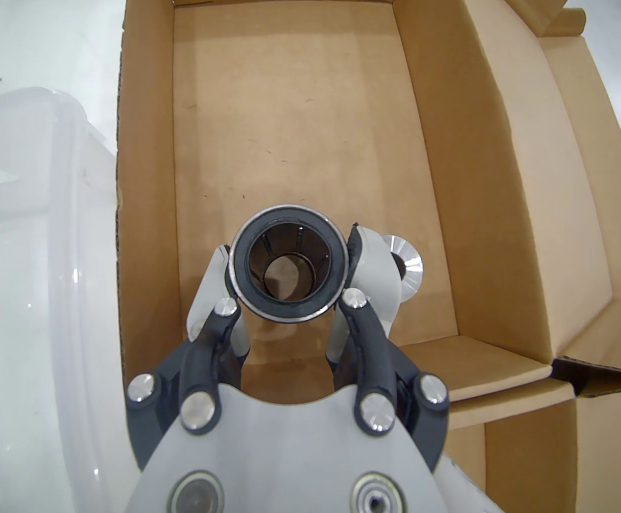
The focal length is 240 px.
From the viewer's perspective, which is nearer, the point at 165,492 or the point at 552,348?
the point at 165,492

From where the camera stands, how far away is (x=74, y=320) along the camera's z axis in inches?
6.27

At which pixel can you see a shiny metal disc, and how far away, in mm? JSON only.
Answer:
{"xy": [407, 259], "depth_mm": 135}

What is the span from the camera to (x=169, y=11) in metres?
0.172

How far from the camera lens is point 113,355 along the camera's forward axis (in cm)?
16.1

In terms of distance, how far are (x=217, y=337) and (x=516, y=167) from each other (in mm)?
176

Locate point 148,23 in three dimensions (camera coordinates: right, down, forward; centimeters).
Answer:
(-11.0, -15.7, 13.8)

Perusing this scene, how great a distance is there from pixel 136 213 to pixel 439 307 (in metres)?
0.212

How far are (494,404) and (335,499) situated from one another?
0.113m

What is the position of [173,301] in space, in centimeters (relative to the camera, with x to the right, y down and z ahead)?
(-9.0, 2.9, 15.3)

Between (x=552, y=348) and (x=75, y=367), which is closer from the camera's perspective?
(x=552, y=348)

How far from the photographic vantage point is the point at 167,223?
0.505ft

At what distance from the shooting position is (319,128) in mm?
189

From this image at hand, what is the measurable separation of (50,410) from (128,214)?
170 millimetres

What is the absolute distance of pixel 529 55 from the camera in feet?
0.632

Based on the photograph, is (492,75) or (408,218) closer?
(492,75)

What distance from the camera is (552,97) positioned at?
20.9cm

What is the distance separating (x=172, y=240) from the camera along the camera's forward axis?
6.28 inches
